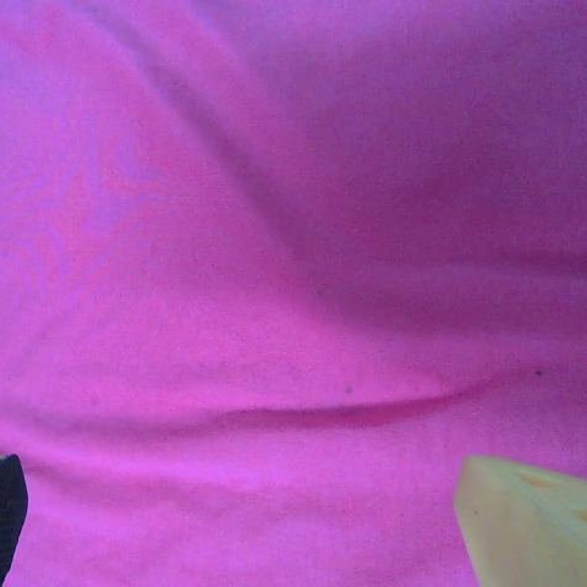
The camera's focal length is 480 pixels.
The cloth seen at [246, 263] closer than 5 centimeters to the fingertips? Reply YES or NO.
NO

